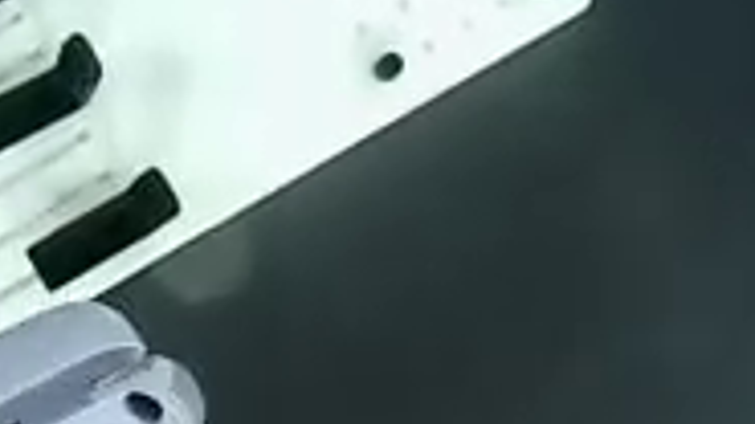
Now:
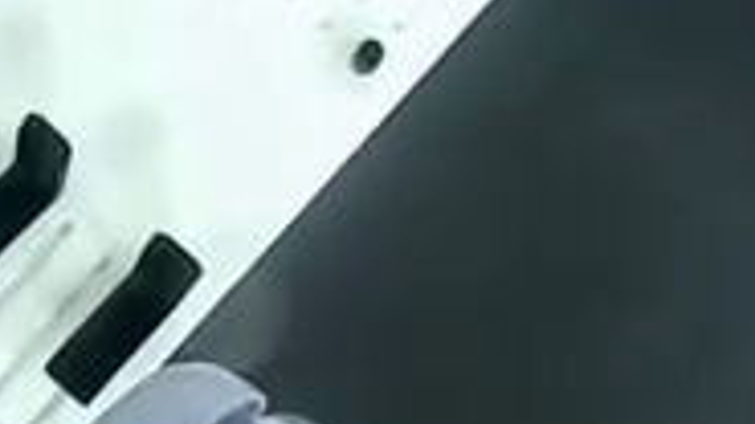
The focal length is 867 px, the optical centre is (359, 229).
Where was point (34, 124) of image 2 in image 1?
[77, 41]
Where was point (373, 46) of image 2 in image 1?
[396, 59]
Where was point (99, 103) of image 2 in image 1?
[143, 37]
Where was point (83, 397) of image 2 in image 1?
[50, 284]
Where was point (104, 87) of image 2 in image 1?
[150, 24]
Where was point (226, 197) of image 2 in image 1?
[224, 152]
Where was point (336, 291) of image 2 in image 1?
[296, 262]
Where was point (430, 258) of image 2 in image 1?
[387, 260]
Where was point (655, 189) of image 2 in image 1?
[612, 263]
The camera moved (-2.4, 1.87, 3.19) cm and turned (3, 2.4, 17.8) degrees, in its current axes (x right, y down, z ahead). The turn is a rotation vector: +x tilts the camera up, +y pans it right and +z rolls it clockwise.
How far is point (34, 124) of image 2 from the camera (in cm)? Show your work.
In image 1: (77, 41)
Lens distortion: too large to triangulate
Depth by eye ~ 26.9 cm
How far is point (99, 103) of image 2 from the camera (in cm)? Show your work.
In image 1: (143, 37)
Lens distortion: too large to triangulate
Depth by eye ~ 30.8 cm
